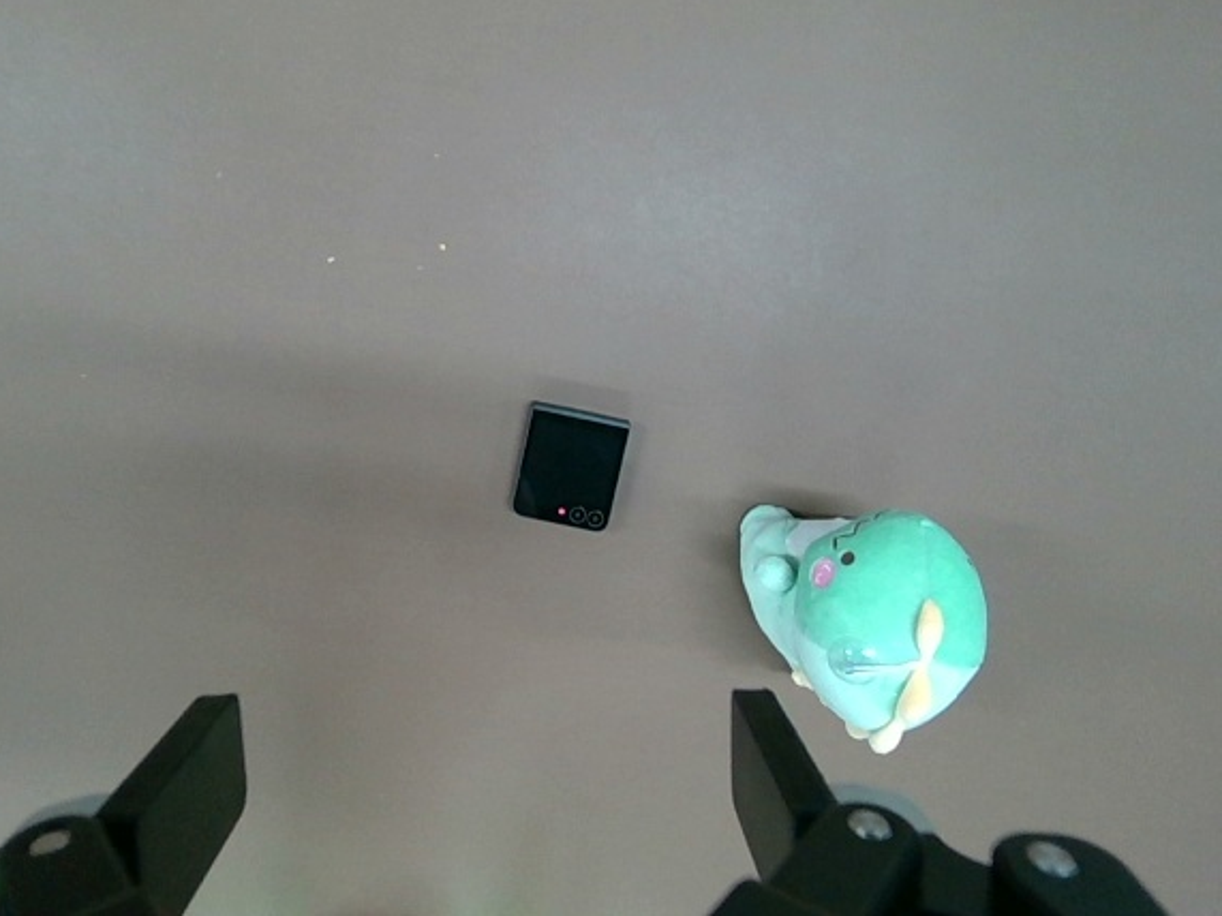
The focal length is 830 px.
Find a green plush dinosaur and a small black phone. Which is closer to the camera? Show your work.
Green plush dinosaur: pixel (869, 621), depth ≈ 43.8 cm
Small black phone: pixel (570, 463), depth ≈ 59.2 cm
Depths: 43.8 < 59.2
Closer: green plush dinosaur
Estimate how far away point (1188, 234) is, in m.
0.567
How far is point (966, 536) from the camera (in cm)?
60.3
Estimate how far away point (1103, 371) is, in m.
0.582
